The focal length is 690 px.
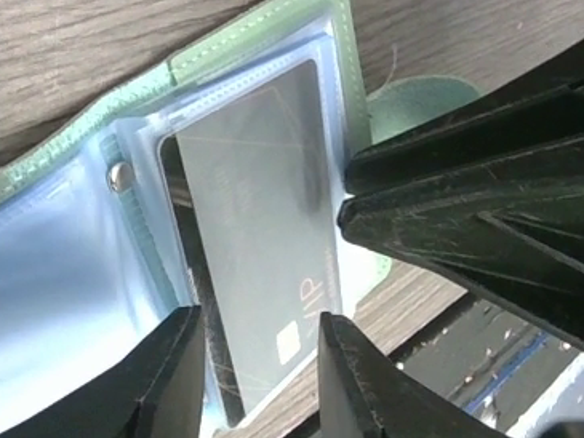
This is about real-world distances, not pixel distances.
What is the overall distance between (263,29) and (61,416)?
106mm

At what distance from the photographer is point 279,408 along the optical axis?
222mm

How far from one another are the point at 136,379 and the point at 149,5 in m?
0.081

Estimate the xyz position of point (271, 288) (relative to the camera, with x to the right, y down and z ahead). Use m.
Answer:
(-0.006, 0.019, 0.185)

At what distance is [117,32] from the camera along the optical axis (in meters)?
0.141

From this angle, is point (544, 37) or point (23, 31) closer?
point (23, 31)

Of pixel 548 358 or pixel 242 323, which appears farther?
pixel 548 358

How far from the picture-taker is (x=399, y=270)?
0.250 m

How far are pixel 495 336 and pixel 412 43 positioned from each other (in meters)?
0.173

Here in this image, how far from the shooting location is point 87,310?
0.150 metres

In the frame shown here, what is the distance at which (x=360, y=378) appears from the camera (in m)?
0.101

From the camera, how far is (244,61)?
161 millimetres

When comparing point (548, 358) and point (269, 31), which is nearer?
point (269, 31)

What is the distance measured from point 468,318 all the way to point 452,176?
149mm

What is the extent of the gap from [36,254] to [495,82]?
0.185 m

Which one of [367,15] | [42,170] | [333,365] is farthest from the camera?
[367,15]

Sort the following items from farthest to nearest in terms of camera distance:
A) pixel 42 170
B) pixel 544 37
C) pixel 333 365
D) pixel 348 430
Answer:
pixel 544 37 > pixel 42 170 > pixel 333 365 > pixel 348 430

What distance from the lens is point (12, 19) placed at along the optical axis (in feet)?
0.408

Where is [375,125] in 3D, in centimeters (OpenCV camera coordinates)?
(2.5, -2.8, 20.8)

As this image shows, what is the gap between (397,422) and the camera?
3.28 inches

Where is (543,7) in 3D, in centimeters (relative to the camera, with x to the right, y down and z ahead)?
(9.6, -8.1, 26.8)

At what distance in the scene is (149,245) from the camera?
0.157 meters
